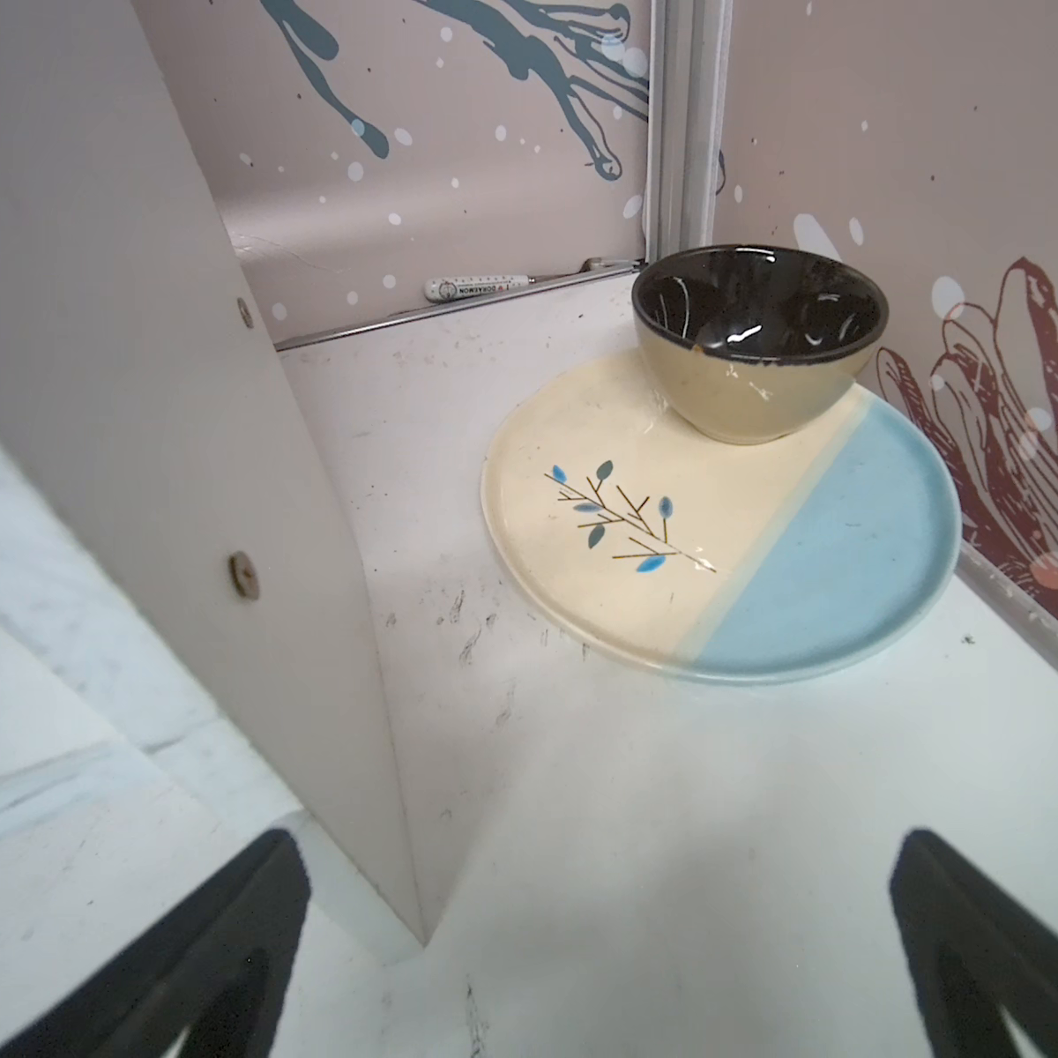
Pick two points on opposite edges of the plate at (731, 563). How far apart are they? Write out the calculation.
Real span ≈ 20.1 cm
Edges: (481, 485), (954, 560)
Apparent span = √((954 - 481)² + (560 - 485)²) = 479 px
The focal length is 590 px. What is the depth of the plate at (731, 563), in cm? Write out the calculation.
Distance from the camera = focal length × real span / apparent span = 590 × 20.1 / 479 = 24.8 cm
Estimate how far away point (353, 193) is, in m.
0.412
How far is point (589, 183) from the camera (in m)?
0.471
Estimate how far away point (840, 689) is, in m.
0.212
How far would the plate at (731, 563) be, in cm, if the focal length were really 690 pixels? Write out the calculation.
Distance from the camera = focal length × real span / apparent span = 690 × 20.1 / 479 = 29.0 cm
